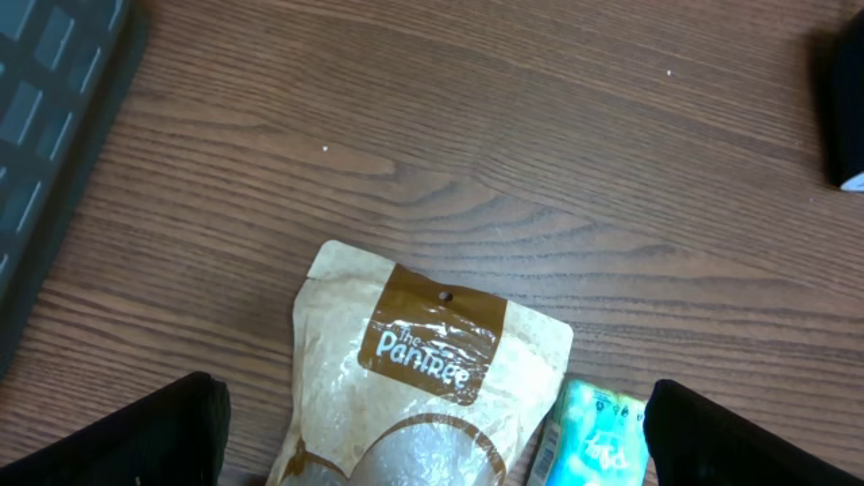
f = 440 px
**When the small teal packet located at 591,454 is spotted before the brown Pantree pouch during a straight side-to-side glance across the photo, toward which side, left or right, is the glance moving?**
left

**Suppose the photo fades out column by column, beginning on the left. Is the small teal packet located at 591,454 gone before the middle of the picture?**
no

